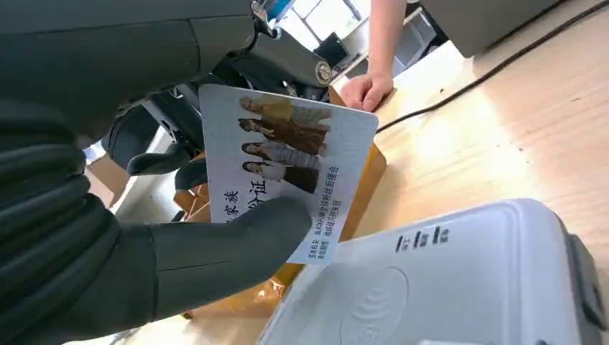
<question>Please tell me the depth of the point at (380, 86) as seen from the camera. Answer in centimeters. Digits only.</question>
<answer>49</answer>
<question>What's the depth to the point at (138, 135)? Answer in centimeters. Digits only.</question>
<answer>76</answer>
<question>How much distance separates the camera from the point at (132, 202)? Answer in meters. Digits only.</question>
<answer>1.38</answer>
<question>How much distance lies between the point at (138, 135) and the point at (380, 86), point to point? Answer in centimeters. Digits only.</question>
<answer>59</answer>
